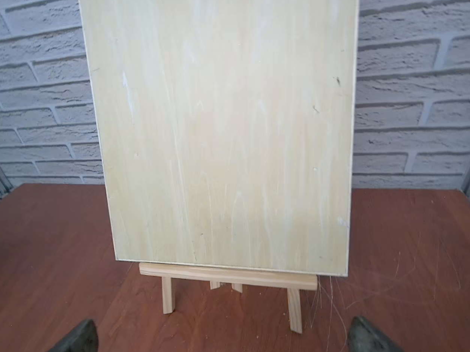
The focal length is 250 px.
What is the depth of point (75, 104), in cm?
57.5
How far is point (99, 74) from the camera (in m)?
0.274
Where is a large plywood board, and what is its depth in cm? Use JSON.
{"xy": [222, 53], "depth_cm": 24.1}
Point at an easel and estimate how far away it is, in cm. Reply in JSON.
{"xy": [218, 276], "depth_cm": 30.6}
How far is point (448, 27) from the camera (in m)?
0.373
